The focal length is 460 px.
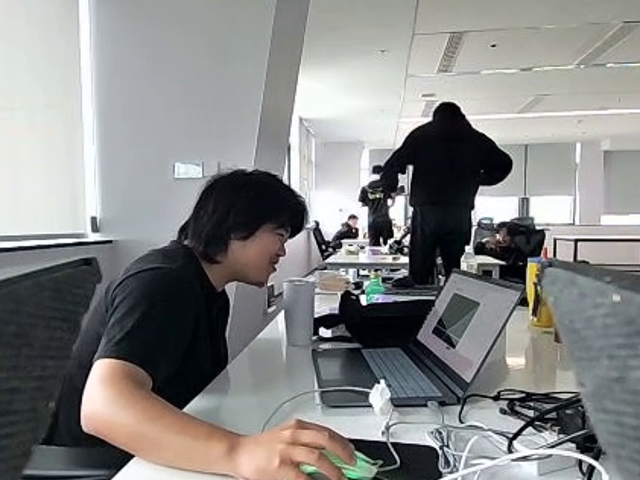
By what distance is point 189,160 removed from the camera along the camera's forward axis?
2266 mm

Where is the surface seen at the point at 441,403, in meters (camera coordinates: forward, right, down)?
(0.807, 0.212, 0.285)

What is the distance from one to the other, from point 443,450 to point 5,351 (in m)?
0.667

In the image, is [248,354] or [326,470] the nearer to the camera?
[326,470]

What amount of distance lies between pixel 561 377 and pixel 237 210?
0.750 metres

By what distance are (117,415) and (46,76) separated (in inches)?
79.46

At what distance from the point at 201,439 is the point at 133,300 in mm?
302

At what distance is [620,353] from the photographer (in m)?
0.070

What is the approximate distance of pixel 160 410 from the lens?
60.8 centimetres

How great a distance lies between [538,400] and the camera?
2.666 feet

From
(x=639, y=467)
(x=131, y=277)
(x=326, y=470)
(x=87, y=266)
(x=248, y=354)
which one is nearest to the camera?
(x=639, y=467)

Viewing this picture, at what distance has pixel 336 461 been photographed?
54.5 cm

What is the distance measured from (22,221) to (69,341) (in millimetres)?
2270

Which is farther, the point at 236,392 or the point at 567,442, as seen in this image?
the point at 236,392

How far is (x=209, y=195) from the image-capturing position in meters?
0.963

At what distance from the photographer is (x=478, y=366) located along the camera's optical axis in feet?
2.694

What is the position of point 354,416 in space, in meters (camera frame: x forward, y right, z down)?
(0.748, 0.057, 0.288)

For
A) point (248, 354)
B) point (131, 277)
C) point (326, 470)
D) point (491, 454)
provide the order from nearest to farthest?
point (326, 470) → point (491, 454) → point (131, 277) → point (248, 354)

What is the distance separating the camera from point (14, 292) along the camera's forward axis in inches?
2.84

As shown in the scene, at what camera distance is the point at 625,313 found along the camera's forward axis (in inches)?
2.69

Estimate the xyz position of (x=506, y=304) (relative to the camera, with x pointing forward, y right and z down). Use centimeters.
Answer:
(84.2, 33.9, 11.8)

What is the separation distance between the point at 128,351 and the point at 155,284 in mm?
139
